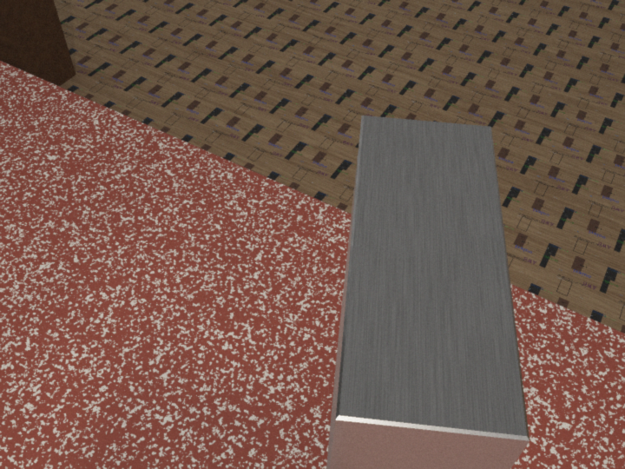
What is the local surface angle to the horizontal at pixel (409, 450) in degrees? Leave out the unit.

90

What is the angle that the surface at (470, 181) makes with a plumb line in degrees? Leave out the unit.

90

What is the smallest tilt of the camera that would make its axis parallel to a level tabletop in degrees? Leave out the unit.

49

